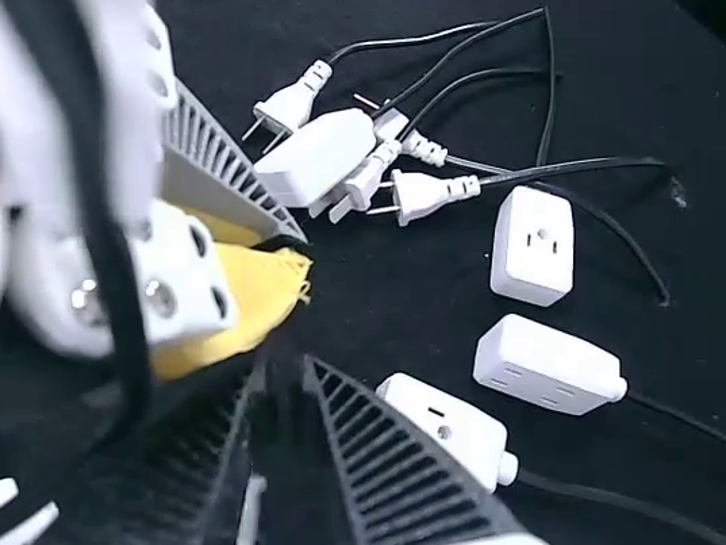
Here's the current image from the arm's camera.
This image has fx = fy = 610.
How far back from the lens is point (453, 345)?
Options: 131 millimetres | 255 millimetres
255 millimetres
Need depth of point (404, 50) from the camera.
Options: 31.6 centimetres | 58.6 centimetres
31.6 centimetres
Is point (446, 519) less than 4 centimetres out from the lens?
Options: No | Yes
No
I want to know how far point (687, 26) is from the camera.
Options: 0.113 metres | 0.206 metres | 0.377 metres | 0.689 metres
0.377 metres
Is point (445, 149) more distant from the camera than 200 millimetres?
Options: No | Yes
Yes
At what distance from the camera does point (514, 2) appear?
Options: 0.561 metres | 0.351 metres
0.351 metres
